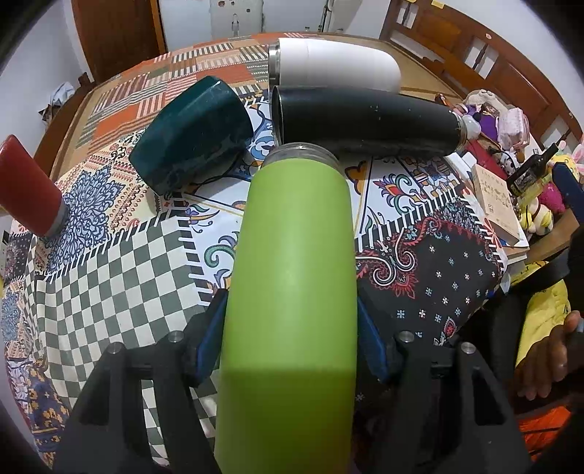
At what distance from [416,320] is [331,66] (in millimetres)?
223

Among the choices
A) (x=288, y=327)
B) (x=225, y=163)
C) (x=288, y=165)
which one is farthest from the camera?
(x=225, y=163)

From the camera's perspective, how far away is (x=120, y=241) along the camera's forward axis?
0.15 metres

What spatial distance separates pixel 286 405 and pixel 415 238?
0.511 ft

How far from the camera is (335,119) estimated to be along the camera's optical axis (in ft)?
0.47

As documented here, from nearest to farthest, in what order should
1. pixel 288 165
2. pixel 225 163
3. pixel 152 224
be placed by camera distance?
pixel 288 165
pixel 152 224
pixel 225 163

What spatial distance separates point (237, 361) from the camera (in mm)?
74

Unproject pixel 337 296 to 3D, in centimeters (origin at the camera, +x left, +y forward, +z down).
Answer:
(-1.8, 8.6, 2.5)

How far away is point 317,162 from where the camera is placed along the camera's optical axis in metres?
0.11

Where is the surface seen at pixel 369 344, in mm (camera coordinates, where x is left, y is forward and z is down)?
(-31, 80, 45)

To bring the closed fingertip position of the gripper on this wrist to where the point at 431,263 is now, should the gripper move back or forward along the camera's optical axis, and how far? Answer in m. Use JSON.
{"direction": "forward", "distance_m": 0.024}

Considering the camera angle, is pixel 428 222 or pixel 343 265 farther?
pixel 428 222

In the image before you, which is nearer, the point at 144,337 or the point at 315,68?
the point at 144,337

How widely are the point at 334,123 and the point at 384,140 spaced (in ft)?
0.17

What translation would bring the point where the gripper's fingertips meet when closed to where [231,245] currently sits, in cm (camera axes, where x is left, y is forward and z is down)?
(4.2, 2.2, -2.7)

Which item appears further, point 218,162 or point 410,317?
point 218,162

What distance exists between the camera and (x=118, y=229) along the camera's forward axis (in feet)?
0.50

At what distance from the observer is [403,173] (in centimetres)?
19.6

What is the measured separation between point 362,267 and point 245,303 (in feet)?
0.31

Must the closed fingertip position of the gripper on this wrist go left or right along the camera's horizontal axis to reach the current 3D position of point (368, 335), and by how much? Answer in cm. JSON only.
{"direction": "right", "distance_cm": 3.2}

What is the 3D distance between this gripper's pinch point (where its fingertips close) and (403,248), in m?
0.09

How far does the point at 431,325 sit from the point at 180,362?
158 millimetres

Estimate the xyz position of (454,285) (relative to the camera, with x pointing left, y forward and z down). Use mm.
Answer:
(-135, 147, 42)

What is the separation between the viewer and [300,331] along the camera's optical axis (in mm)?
75

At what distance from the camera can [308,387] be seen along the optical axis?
0.07 meters

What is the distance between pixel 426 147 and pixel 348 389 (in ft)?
0.69

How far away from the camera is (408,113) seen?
15.1cm
